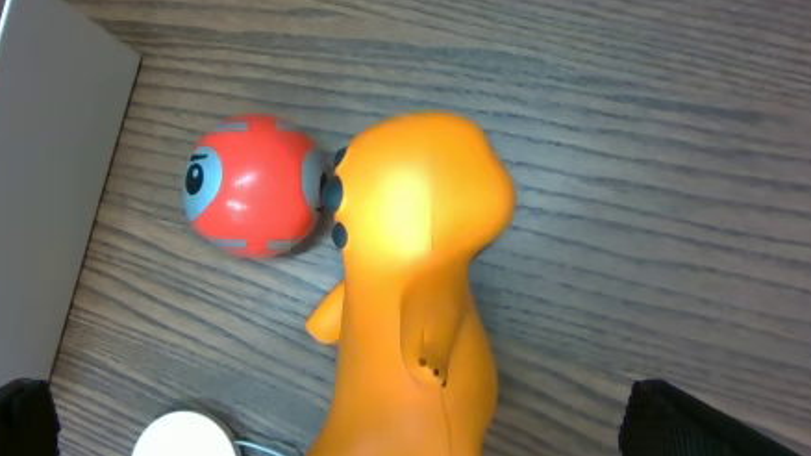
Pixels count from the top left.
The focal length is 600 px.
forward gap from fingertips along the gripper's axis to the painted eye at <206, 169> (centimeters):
13.9
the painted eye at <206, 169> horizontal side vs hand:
left
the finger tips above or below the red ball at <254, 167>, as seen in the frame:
below
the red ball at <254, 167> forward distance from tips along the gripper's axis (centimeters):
13.7
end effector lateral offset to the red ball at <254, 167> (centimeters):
left by 2.9
